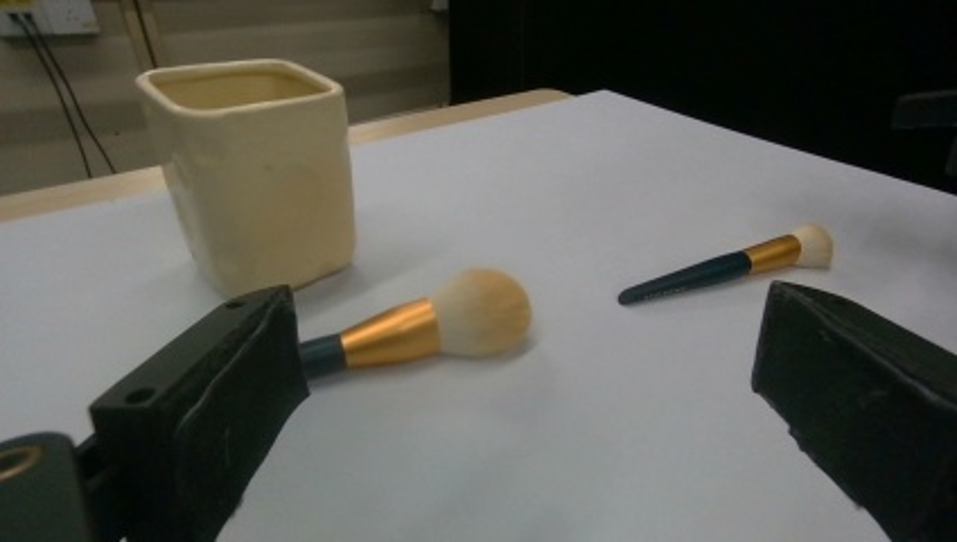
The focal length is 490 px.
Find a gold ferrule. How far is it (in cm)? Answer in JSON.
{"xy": [396, 337], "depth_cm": 23.1}
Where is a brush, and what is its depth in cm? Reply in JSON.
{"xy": [466, 321], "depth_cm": 23.5}
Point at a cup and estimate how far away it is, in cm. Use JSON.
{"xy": [247, 123], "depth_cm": 21.5}
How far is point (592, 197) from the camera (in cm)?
41.1
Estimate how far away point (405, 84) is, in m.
1.770
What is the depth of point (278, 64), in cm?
28.0
